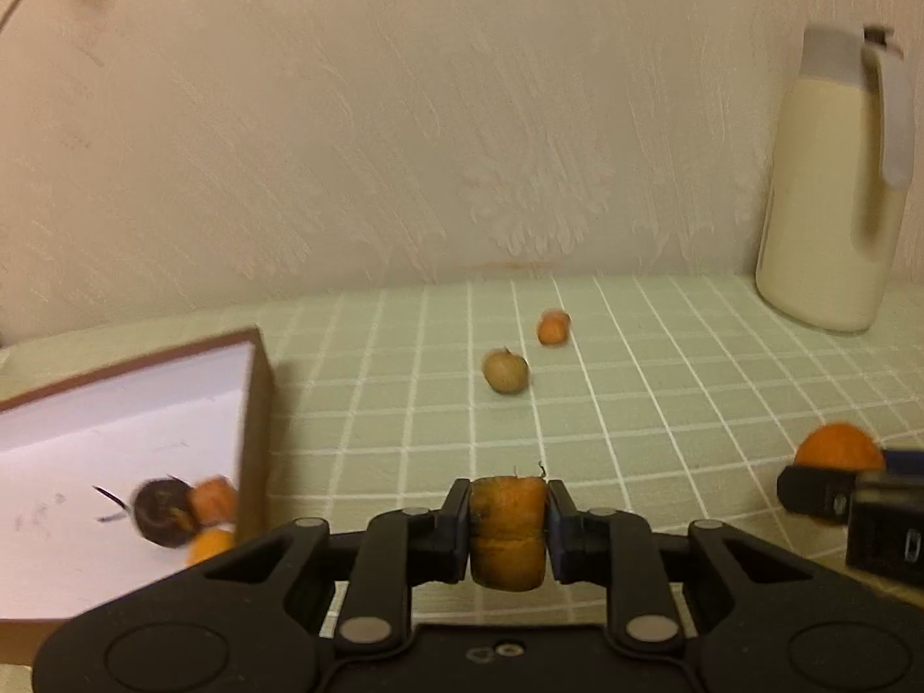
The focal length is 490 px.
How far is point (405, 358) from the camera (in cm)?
33.5
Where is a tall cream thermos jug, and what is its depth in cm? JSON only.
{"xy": [843, 154], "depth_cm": 28.1}
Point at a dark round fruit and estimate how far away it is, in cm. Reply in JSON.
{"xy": [164, 517], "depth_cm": 18.7}
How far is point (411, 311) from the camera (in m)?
0.387
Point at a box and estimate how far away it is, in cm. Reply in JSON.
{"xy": [187, 411], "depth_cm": 28.4}
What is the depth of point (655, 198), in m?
0.426
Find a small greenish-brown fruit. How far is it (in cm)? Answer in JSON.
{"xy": [506, 370], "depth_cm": 28.9}
